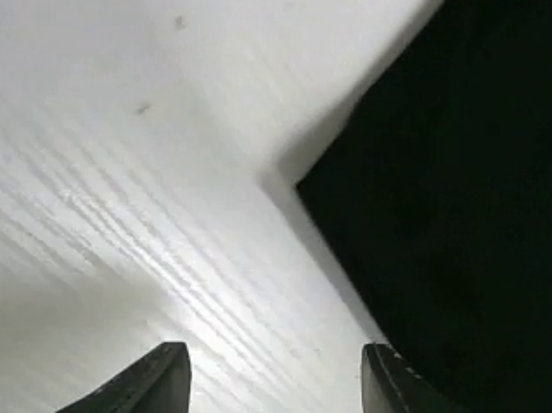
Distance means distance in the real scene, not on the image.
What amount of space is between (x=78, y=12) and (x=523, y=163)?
174 mm

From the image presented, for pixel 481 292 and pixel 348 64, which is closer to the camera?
pixel 348 64

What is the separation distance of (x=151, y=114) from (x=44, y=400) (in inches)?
2.93

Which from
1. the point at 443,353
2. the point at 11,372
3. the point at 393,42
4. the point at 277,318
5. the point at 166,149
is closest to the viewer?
the point at 11,372

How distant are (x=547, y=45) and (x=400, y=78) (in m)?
0.081

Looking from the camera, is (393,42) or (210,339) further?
(393,42)

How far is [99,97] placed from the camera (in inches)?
6.47

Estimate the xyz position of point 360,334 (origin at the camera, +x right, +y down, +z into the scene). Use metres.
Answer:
(0.028, 0.042, 0.217)

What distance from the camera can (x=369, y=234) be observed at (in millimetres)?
216

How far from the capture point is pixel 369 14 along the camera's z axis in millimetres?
213

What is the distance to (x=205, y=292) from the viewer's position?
0.600 feet

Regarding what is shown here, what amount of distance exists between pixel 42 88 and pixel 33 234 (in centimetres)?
3.3

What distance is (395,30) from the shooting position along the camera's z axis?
219 mm

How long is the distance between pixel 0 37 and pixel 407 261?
0.456ft

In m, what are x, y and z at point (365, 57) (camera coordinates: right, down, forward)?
(0.028, -0.045, 0.213)

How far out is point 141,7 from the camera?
0.170 metres

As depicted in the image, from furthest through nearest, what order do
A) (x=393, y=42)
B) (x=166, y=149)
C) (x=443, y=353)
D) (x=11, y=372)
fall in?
1. (x=443, y=353)
2. (x=393, y=42)
3. (x=166, y=149)
4. (x=11, y=372)

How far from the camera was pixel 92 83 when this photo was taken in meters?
0.163

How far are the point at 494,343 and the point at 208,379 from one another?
0.416 feet

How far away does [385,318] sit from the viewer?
0.221 m

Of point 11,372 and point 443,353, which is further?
point 443,353

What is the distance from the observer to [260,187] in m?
0.192

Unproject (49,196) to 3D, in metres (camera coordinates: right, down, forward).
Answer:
(-0.052, -0.002, 0.158)
